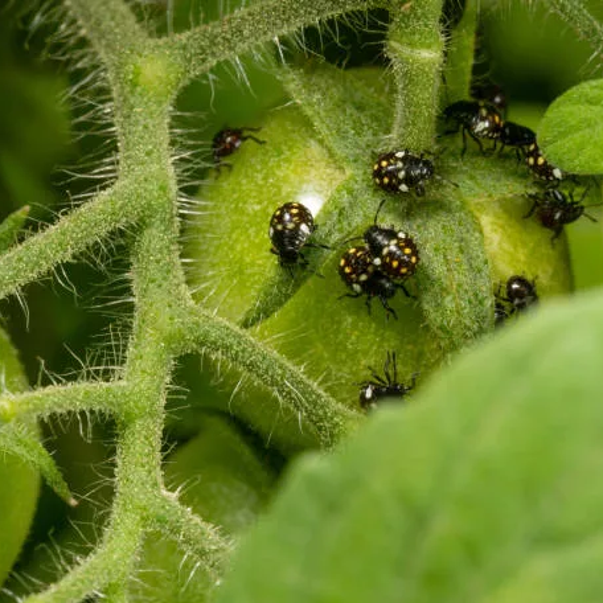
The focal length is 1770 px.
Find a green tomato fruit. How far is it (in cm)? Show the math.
Location: (341, 213)
Edges: (185, 255), (563, 240)
Span in the image = √((563 − 185)² + (255 − 240)²) = 378 px
Real span ≈ 3.3 cm
Depth = focal length × real span ÷ span in the image = 1770 × 3.3 ÷ 378 = 15.5 cm
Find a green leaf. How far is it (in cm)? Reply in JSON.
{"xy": [601, 126], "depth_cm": 13.5}
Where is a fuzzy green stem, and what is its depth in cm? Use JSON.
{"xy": [41, 253], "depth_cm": 14.5}
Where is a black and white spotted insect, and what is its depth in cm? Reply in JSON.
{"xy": [392, 249], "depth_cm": 14.5}
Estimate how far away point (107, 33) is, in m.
0.160
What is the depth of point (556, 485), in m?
0.097
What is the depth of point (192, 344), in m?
0.146
